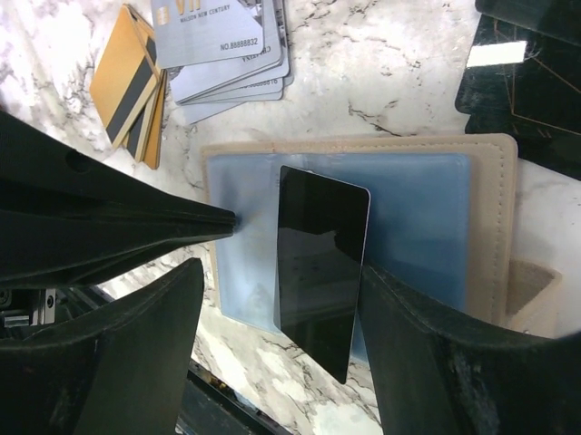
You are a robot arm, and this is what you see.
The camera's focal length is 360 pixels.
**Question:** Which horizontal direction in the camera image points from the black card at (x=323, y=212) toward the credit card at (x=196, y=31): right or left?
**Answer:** left

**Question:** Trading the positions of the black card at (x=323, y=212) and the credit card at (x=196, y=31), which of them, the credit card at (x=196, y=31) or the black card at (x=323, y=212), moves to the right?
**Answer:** the credit card

